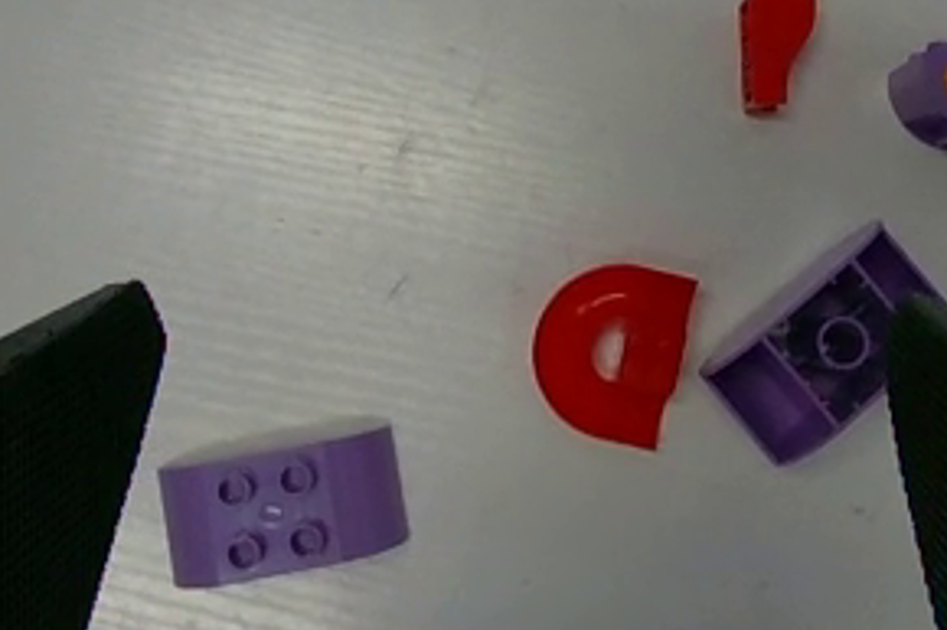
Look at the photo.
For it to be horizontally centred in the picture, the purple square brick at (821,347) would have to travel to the left.
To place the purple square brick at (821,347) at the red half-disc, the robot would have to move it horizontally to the left in the image.
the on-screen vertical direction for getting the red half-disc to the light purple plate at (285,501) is down
